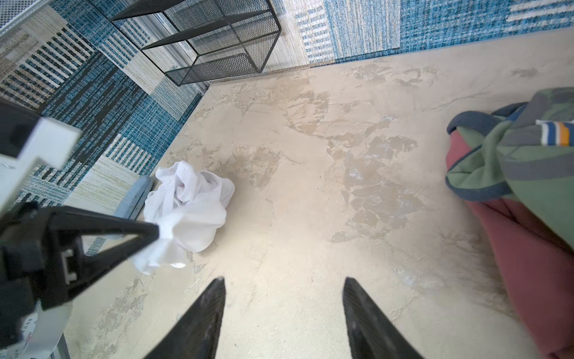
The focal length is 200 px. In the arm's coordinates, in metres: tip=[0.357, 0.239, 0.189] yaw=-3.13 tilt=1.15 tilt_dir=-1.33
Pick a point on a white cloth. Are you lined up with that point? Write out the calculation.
White cloth: at (196, 221)
Where the gripper would land if lowered straight down: (352, 314)
Offset right in the picture ≈ -0.174 m
Offset up in the picture ≈ 0.103 m
Picture right, in the arm's axes = (cos(yaw), sin(yaw)) = (cos(-3.13), sin(-3.13)) = (-1.000, -0.012)
Picture up, in the arm's axes = (-sin(yaw), cos(yaw)) = (0.012, -1.000)
Move = offset right × picture right + offset up × picture up = -0.174 × (-1.000, -0.012) + 0.103 × (0.012, -1.000) = (0.175, -0.101) m
Goal = tip + move = (0.357, 0.239) + (0.175, -0.101) = (0.532, 0.138) m
Distance to move = √(0.175² + (-0.101)²) = 0.202 m
Lined up (within 0.02 m)? 0.202 ≥ 0.02, so no
